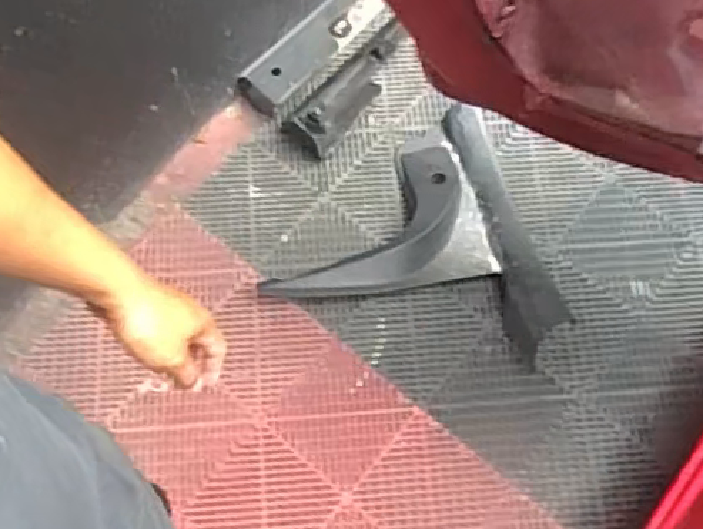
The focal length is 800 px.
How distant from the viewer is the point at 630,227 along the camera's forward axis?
5.280ft

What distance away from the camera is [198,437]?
1.430m

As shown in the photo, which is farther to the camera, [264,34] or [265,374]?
[264,34]

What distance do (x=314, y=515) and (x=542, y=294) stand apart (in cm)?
54.7

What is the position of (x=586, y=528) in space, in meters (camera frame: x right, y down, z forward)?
(0.400, 0.448, 1.381)

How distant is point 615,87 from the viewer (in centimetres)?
96.7

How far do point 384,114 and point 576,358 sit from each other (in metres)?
0.655

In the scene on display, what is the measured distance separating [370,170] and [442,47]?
2.031 ft

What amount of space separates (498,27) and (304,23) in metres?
0.963

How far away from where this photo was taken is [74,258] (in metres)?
0.583

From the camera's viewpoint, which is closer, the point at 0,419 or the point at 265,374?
the point at 0,419

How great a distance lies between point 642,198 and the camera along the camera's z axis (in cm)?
162.9

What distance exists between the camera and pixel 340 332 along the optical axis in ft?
4.989

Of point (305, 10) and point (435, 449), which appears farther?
point (305, 10)

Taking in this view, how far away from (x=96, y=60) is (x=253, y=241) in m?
0.461

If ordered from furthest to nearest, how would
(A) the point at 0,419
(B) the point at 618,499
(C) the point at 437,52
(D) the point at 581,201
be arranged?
(D) the point at 581,201 > (B) the point at 618,499 > (C) the point at 437,52 > (A) the point at 0,419

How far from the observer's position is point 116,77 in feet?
4.507

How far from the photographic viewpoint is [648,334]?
1.529 metres

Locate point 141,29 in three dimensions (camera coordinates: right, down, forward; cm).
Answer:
(-35.2, -39.5, 134.2)

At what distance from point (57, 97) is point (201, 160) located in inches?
16.49

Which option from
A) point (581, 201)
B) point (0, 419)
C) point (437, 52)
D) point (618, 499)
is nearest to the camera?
point (0, 419)

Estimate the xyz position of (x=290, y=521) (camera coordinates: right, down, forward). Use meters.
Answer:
(-0.105, 0.438, 1.382)

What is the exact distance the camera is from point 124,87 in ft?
4.606
